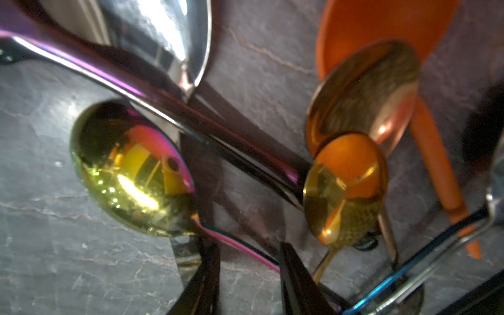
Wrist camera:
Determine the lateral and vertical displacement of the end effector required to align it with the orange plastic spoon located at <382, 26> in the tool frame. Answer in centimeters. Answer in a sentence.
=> Aligning the claw with the orange plastic spoon located at <382, 26> in the gripper's frame takes 4.4 centimeters right and 9.7 centimeters up.
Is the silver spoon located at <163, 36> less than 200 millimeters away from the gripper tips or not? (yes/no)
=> Yes
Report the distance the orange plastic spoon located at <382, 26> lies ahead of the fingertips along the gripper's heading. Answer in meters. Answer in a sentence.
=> The axial distance from the jaws to the orange plastic spoon located at <382, 26> is 0.008 meters.
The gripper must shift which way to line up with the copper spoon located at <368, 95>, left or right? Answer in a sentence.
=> To line up with the copper spoon located at <368, 95>, the gripper must shift right.
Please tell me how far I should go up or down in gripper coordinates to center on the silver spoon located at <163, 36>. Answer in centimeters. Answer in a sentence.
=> The gripper's vertical error to the silver spoon located at <163, 36>, expressed in its own frame, is 9.4 centimeters up.
